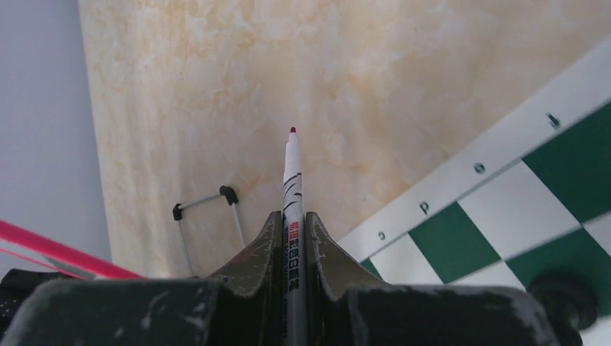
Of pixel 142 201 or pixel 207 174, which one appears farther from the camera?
pixel 142 201

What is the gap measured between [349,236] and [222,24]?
22.5 cm

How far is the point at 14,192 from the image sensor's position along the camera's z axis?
0.658 meters

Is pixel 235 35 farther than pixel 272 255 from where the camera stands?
Yes

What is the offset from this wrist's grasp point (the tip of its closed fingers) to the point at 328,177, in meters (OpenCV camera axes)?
(0.020, -0.019, 0.080)

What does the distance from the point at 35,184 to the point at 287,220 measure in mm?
810

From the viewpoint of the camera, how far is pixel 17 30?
0.600 meters

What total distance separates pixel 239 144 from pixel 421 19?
0.633 feet

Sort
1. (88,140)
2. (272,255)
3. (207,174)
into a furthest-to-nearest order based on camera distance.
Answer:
(88,140), (207,174), (272,255)

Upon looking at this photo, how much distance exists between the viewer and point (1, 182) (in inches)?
25.15

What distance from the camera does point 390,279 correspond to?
0.204 metres

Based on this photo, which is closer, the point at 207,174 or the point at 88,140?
the point at 207,174

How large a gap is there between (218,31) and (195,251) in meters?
0.274

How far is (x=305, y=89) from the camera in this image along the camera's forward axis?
23.0 centimetres

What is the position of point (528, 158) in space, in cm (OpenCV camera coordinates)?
(10.2, -0.8, 14.1)

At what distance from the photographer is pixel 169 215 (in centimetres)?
45.5

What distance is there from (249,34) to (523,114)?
8.43 inches

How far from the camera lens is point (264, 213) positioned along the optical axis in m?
0.291

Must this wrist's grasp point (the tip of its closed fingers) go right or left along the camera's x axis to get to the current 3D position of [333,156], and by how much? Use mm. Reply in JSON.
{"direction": "right", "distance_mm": 24}

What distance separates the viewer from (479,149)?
15.5 cm

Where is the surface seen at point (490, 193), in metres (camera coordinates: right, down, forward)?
(0.092, 0.009, 0.154)

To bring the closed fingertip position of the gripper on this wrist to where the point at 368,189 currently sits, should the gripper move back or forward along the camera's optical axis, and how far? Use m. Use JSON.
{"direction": "forward", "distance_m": 0.057}

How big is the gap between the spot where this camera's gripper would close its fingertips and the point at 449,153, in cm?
8.9

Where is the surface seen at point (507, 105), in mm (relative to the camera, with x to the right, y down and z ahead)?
(94, -32, 144)

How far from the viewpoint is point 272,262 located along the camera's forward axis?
0.287 feet

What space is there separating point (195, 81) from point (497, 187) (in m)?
0.307

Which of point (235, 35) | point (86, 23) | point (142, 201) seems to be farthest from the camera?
point (86, 23)
